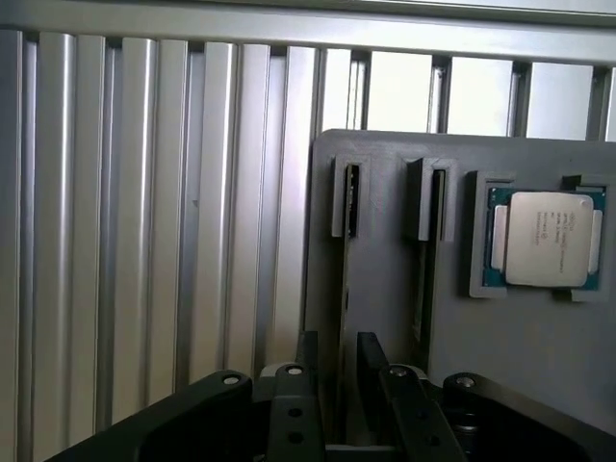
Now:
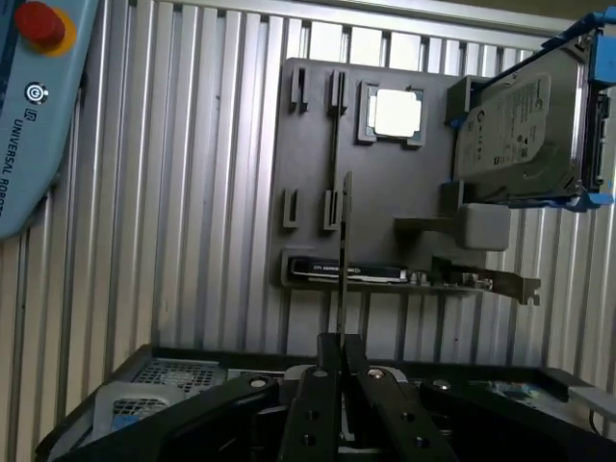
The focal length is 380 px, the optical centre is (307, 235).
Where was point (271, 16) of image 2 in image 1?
[292, 47]
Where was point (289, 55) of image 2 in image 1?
[327, 117]
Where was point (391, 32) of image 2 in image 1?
[531, 61]
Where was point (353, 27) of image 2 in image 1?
[454, 57]
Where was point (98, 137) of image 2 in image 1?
out of view
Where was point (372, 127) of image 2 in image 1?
[500, 270]
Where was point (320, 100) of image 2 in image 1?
[388, 209]
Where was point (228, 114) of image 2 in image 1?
[212, 236]
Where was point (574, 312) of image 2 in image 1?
out of view
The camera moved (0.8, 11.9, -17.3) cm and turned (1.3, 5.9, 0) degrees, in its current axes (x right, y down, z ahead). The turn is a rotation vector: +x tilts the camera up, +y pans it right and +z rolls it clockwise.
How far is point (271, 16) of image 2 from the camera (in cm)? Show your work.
Match in image 1: (292, 47)
Lens distortion: small
Without the rotation = (292, 47) rotated by (-1.3, -5.9, 0) degrees = (253, 56)
Parallax in y = 56 - 16 = 40 px
Pixels from centre = 56 - 235 = -179 px
Depth = (focal length * move down - pixels from centre * move ahead) / parallax = (380 * 11.9 - (-179) * (-17.3)) / 40 = (4522 - 3096.7) / 40 = 1425.3 / 40 = 35.6 cm
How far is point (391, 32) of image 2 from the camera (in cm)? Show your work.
Match in image 1: (531, 61)
Lens distortion: small
Without the rotation = (531, 61) rotated by (-1.3, -5.9, 0) degrees = (479, 80)
Parallax in x = 479 - 391 = 88 px
Pixels from centre = 479 - 307 = 172 px
Depth = (focal length * move right - pixels from centre * move ahead) / parallax = (380 * 0.8 - 172 * (-17.3)) / 88 = (304 - (-2975.6)) / 88 = 3279.6 / 88 = 37.3 cm
